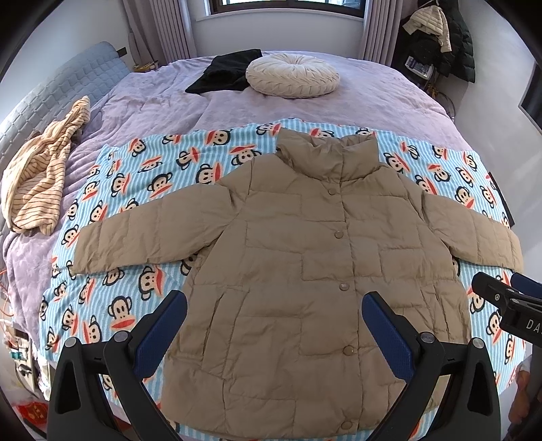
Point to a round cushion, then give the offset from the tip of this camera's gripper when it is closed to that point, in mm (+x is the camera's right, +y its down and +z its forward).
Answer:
(292, 75), offset (65, -554, 426)

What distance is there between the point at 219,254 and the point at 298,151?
260 mm

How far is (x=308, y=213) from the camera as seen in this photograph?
0.391m

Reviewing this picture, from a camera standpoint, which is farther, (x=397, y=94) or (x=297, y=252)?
(x=397, y=94)

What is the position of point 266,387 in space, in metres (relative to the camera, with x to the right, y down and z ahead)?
(-0.009, 0.219, 0.234)

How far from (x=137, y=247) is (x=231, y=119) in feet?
1.543

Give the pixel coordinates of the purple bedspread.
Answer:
(152, 112)

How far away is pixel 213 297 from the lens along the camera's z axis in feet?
1.028

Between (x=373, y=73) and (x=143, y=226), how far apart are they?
1256mm

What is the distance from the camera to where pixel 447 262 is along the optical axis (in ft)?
1.022

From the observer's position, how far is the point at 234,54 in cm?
82.5

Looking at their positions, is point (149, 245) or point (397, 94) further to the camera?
point (397, 94)

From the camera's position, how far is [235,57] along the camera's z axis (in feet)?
2.664

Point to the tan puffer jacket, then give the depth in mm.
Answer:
(305, 257), 345 mm

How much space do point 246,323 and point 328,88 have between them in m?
0.776

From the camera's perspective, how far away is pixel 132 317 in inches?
12.62

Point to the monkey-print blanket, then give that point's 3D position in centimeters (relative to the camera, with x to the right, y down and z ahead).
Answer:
(142, 189), at (-34.7, -11.1, 47.2)

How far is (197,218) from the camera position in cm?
38.8

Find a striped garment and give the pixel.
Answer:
(37,179)

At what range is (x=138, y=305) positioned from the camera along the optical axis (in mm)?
330

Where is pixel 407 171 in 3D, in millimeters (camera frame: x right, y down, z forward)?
(354, -158, 454)

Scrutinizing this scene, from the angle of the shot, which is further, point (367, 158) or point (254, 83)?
point (254, 83)
